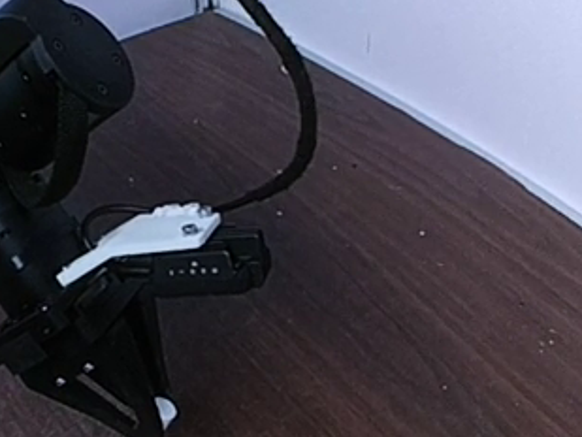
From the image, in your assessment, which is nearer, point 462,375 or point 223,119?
point 462,375

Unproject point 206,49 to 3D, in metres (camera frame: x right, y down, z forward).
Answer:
(-0.103, -0.213, 0.783)

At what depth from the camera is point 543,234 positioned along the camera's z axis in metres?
0.55

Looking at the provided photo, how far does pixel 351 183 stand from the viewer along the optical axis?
586 millimetres

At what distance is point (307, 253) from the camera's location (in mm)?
516

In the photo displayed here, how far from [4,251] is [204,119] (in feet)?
1.32

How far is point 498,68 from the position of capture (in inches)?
23.94

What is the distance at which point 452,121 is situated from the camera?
68.2 cm

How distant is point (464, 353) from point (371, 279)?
9.4 cm

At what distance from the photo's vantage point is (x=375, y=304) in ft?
1.57

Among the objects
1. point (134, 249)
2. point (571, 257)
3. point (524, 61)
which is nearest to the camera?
point (134, 249)

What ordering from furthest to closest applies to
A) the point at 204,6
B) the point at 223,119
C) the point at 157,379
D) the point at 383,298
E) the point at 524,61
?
1. the point at 204,6
2. the point at 223,119
3. the point at 524,61
4. the point at 383,298
5. the point at 157,379

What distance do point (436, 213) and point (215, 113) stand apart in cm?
25.6

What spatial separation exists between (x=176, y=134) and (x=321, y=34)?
0.852 ft

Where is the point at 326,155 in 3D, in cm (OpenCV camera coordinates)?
(3.5, -6.1, 61.9)

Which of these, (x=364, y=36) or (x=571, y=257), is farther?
(x=364, y=36)

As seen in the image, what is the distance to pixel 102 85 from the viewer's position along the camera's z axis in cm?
26.2

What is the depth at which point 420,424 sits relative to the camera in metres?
0.40

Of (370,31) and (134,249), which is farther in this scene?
(370,31)

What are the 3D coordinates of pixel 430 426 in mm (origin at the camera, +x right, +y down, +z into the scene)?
(94, 134, 398)

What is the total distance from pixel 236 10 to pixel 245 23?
4.5 centimetres

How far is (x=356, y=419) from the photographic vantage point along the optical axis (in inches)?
15.77

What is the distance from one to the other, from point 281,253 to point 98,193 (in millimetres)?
181
